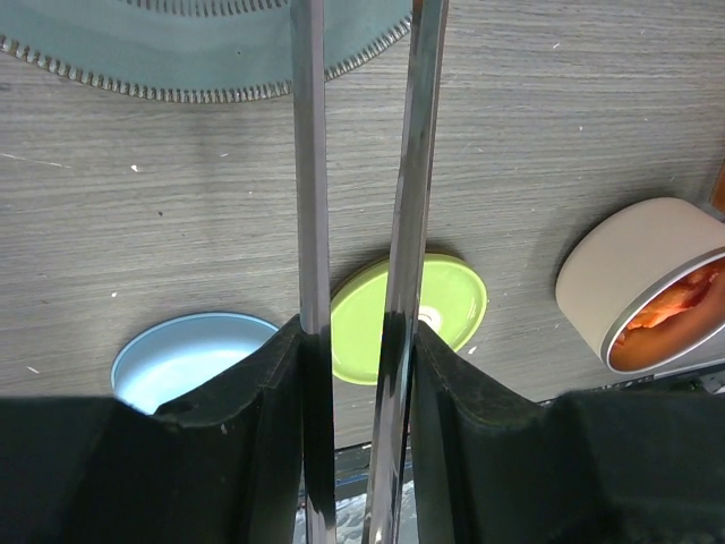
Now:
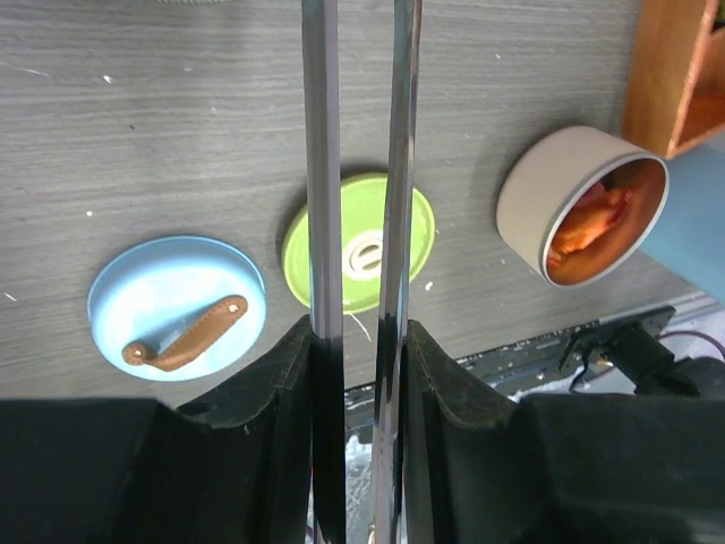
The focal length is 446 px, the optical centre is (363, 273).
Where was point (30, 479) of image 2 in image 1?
on the gripper
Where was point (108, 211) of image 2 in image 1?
[133, 292]
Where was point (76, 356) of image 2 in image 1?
hidden
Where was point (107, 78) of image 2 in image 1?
[134, 167]
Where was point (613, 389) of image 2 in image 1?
hidden
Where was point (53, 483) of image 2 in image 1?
on the gripper
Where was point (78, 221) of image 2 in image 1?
[102, 302]
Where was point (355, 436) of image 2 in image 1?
hidden
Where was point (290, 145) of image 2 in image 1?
[333, 225]
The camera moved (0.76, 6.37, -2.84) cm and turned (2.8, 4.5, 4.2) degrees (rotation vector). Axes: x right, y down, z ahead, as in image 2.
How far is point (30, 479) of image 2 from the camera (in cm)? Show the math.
Match in image 1: it moves with the camera, so can't triangulate
Depth ≈ 3.1 cm
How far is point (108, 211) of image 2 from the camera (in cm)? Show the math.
Match in image 1: (133, 292)
Lens distortion: small
With the camera's turn undone = (133, 292) rotated by (-2.8, -4.5, -4.2) degrees = (89, 334)
Parallax in y = 334 − 211 = 123 px
Pixels from centre = 334 − 273 = 61 px
Depth = (focal length × move down − pixels from centre × move ahead) / parallax = (446 × 6.37 − 61 × (-2.84)) / 123 = (2841.02 − (-173.24)) / 123 = 3014.26 / 123 = 24.5 cm
